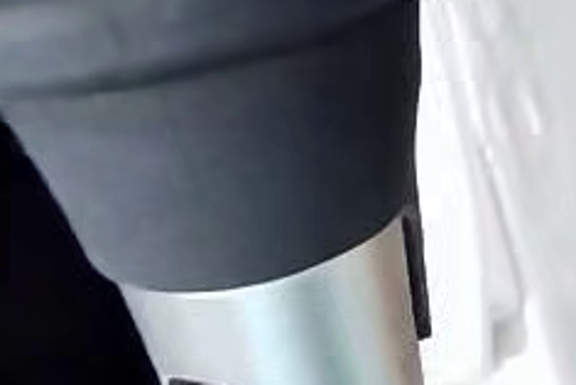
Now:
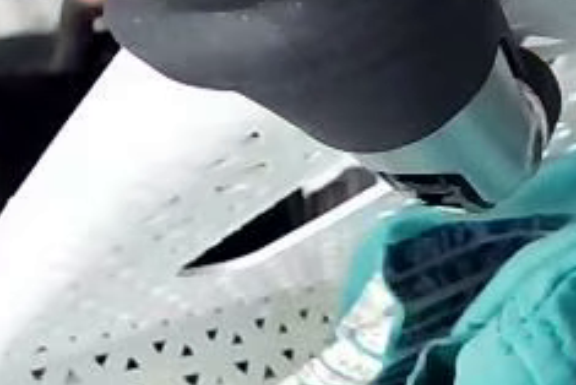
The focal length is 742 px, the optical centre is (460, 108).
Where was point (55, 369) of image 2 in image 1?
out of view
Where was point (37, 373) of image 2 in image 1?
out of view
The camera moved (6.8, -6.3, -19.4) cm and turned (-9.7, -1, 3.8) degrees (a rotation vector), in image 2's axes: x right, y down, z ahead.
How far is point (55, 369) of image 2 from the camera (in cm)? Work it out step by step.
Match in image 1: out of view, so can't triangulate
Depth by eye ≈ 22.2 cm
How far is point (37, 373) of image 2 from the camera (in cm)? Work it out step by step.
Match in image 1: out of view, so can't triangulate
Depth by eye ≈ 21.9 cm
